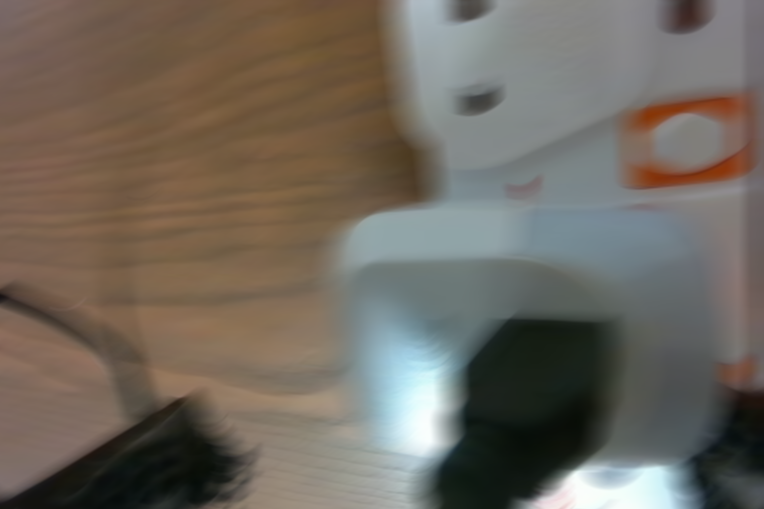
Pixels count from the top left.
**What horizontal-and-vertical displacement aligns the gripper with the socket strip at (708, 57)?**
right by 0.054 m, then up by 0.069 m

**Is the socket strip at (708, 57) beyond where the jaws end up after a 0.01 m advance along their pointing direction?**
yes

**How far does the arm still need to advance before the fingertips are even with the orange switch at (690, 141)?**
0.017 m

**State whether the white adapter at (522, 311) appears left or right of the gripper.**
right

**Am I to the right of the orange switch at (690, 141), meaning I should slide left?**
no

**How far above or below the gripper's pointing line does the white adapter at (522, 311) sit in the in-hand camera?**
up by 0.033 m

